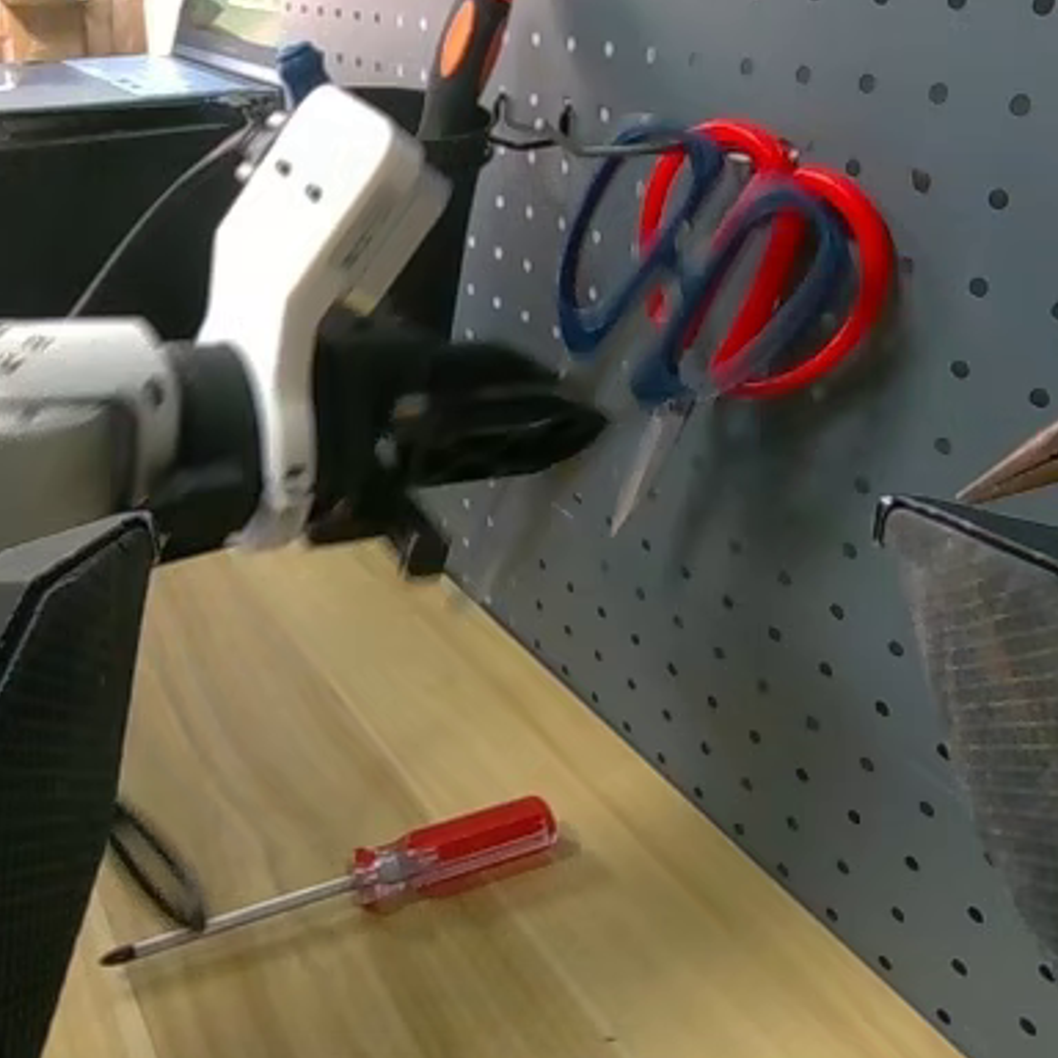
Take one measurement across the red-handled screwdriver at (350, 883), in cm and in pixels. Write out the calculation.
Physical size ≈ 17.6 cm
Opposite edges: (104, 957), (556, 823)
Size in the image = √((556 - 104)² + (957 - 823)²) = 471 px
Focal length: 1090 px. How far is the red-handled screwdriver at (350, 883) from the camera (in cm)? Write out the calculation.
Distance = focal length · physical size / size in the image = 1090 · 17.6 / 471 = 40.7 cm
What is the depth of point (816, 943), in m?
0.387
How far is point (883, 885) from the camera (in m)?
0.360
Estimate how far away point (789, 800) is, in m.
0.393
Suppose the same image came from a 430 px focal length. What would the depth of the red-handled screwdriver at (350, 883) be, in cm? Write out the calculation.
Distance = focal length · physical size / size in the image = 430 · 17.6 / 471 = 16.1 cm
